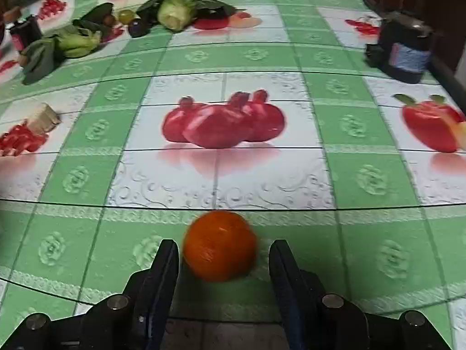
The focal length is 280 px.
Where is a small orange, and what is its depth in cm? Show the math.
Position in the image: (219, 246)
Opposite edges: (220, 210), (220, 282)
Span in pixels = 282 - 210 = 72 px
Actual span ≈ 3.2 cm
Depth = focal length * actual span / span in pixels = 280 * 3.2 / 72 = 12.4 cm
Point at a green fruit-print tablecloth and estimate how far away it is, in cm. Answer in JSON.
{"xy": [262, 72], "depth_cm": 23.7}
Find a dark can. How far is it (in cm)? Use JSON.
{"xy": [401, 52], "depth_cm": 19.8}
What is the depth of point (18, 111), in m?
0.253
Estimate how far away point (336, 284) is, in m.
0.121
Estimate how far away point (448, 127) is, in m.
0.179
